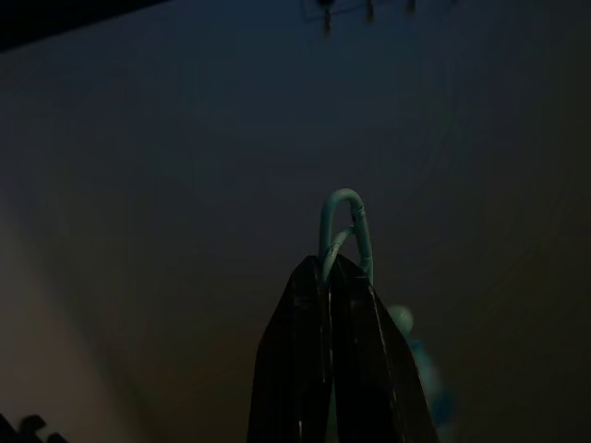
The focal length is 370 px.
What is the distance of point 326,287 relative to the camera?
9.4 centimetres

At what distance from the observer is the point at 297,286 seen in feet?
0.292

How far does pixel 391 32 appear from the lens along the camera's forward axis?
1.168ft

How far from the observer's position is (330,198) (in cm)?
11.9

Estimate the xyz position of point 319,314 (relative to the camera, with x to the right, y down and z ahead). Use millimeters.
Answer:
(5, 20, 80)

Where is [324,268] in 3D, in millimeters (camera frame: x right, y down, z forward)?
(8, 12, 99)

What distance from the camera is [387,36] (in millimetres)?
358

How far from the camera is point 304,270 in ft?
0.312

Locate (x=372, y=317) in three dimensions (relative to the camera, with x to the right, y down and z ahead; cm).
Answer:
(1.6, 2.0, 7.9)

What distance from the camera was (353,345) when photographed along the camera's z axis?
0.242 ft

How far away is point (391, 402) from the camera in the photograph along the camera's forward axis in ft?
0.210

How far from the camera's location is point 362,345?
7.3cm
